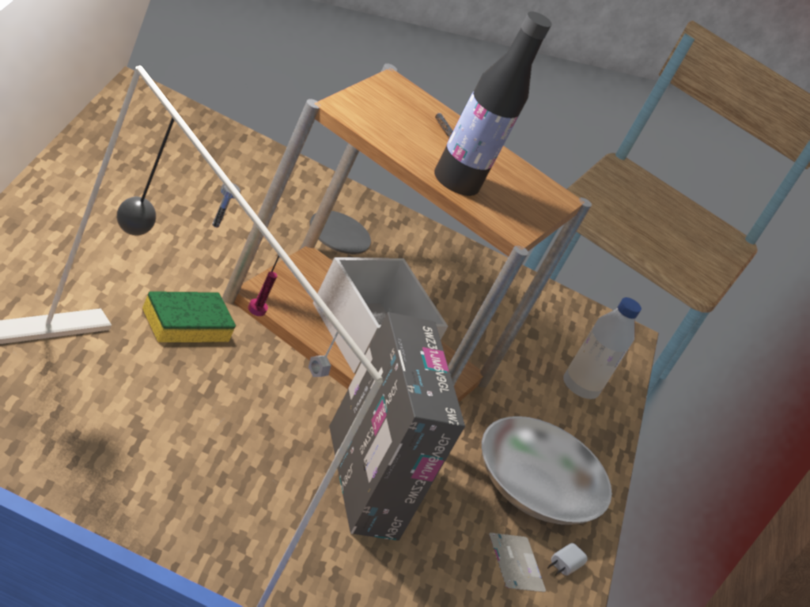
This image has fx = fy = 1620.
- The sponge seen at x=188, y=317: how much farther than the bolt seen at x=223, y=205? Reply in plain English.
- Seen from the camera, the sponge seen at x=188, y=317 lies further off than the bolt seen at x=223, y=205 by about 0.37 meters.
- What's the additional depth of the surface at x=326, y=156 compared with the surface at x=359, y=397? Reply in plain English.
- In this image, the surface at x=326, y=156 is behind the surface at x=359, y=397 by roughly 2.44 meters.
- I want to know how far the surface at x=573, y=563 is from the camera. Reply in plain English.
- Looking through the camera, the surface at x=573, y=563 is about 1.96 meters away.
- Range to the coaster seen at x=344, y=234? Reply in plain English.
- The coaster seen at x=344, y=234 has a depth from the camera of 2.34 meters.
- Need the farther of the surface at x=346, y=124 and the surface at x=327, y=269 from the camera. Reply in plain English.
- Depth comparison of the surface at x=346, y=124 and the surface at x=327, y=269: the farther is the surface at x=327, y=269.
